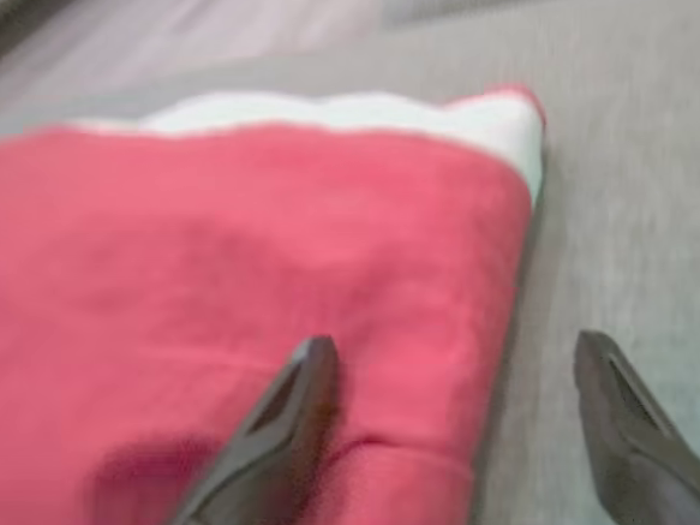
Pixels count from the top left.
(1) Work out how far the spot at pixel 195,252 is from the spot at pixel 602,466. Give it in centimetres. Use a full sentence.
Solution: The segment joining the spot at pixel 195,252 and the spot at pixel 602,466 has a length of 8.7 centimetres.
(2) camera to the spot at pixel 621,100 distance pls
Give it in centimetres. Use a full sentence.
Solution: The z-distance from the camera to the spot at pixel 621,100 is 16.3 centimetres.
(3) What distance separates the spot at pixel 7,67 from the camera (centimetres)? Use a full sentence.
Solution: The range from the camera to the spot at pixel 7,67 is 205.6 centimetres.
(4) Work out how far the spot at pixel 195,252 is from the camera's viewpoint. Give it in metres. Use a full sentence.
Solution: The camera is separated from the spot at pixel 195,252 by 0.126 metres.
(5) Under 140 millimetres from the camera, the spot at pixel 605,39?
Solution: no
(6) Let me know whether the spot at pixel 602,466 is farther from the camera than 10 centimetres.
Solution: no
